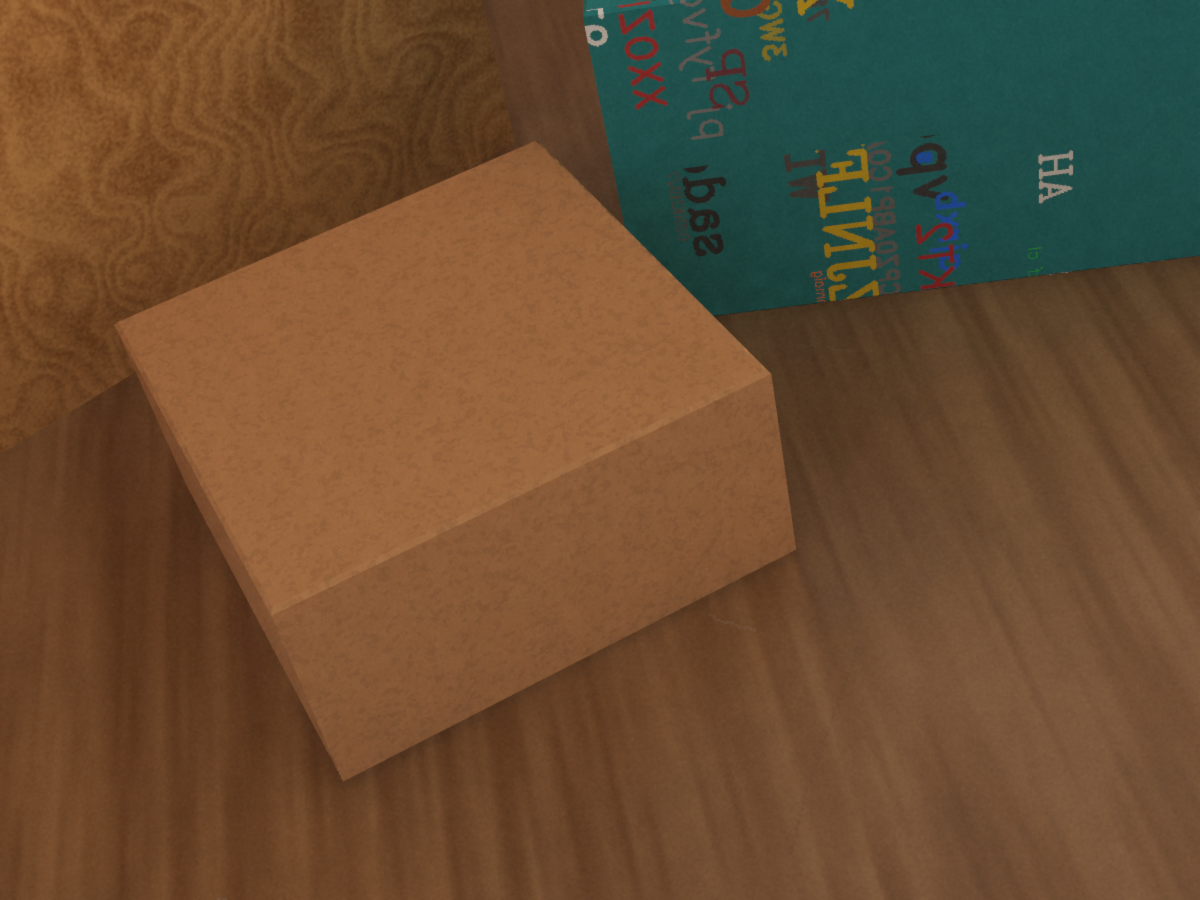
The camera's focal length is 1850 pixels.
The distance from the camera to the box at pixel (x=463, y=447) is 12.0 inches.
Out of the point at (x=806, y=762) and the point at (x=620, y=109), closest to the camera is the point at (x=806, y=762).
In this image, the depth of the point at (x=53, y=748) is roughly 13.1 inches.
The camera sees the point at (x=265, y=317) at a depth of 13.4 inches.
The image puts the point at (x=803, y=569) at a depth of 13.1 inches.
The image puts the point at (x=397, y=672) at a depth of 12.0 inches.
